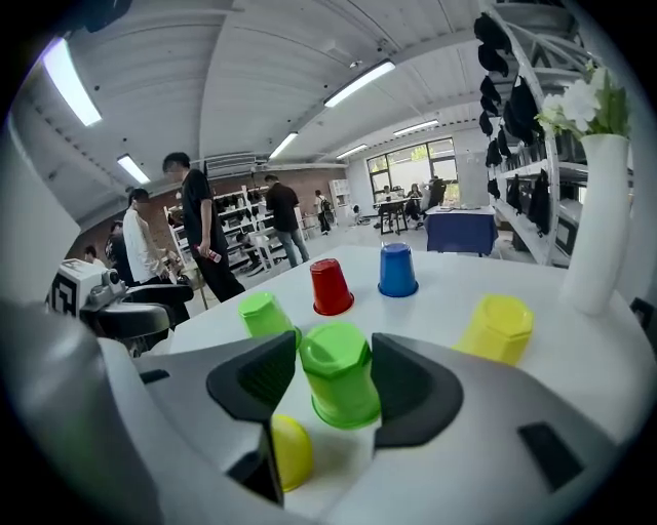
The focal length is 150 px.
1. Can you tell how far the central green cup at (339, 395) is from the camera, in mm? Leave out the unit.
81
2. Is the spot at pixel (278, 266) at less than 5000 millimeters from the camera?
yes
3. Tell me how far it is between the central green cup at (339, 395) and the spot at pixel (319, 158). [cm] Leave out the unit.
602.7
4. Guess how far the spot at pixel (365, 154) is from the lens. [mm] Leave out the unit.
5113
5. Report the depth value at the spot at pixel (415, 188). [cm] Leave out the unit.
399.3
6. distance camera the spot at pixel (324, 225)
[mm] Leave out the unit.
5069
